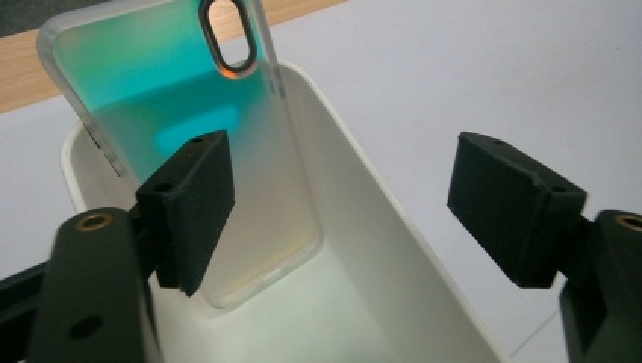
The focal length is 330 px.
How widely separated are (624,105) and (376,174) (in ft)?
1.033

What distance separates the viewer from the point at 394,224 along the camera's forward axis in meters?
0.128

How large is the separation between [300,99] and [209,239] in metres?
0.080

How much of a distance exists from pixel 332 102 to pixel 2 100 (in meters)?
0.238

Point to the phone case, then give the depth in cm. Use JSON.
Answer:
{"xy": [190, 114], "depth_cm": 13.3}

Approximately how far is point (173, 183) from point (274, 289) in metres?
0.129

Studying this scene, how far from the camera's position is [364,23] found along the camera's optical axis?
30.1 cm

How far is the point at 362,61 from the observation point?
27.9 cm

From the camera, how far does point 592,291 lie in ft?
0.229

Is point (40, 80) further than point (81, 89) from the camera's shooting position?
Yes

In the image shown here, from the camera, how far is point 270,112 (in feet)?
0.494

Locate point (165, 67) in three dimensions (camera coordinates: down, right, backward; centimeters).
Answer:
(-4.1, -5.6, -11.8)

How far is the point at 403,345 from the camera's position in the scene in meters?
0.176

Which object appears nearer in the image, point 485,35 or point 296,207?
point 296,207

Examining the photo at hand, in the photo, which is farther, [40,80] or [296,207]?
[40,80]

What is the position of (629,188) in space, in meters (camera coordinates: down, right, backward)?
(0.005, 0.243, -0.258)

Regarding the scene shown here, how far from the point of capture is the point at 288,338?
0.181 meters

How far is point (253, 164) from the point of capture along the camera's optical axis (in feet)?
0.530
